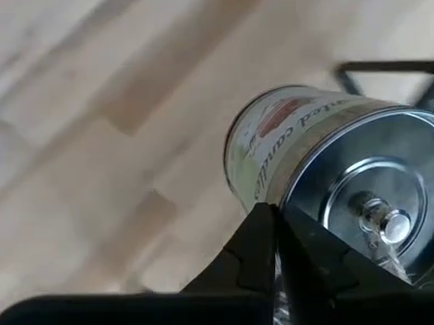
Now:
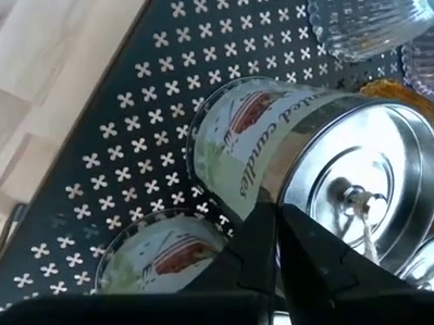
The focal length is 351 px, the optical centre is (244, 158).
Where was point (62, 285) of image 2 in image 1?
out of view
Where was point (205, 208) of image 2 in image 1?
out of view
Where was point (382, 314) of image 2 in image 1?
on the gripper
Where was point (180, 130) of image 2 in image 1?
hidden
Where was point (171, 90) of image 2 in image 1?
hidden
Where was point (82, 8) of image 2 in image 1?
hidden
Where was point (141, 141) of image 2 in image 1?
hidden
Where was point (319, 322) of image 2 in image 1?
on the gripper
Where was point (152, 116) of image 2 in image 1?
hidden
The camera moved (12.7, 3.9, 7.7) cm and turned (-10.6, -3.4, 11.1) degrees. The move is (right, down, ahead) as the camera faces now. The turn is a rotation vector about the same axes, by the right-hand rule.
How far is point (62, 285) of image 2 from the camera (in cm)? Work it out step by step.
In image 1: out of view, so can't triangulate
Estimated depth ≈ 17.1 cm
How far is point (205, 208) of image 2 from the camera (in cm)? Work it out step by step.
In image 1: out of view, so can't triangulate
Estimated depth ≈ 19.4 cm
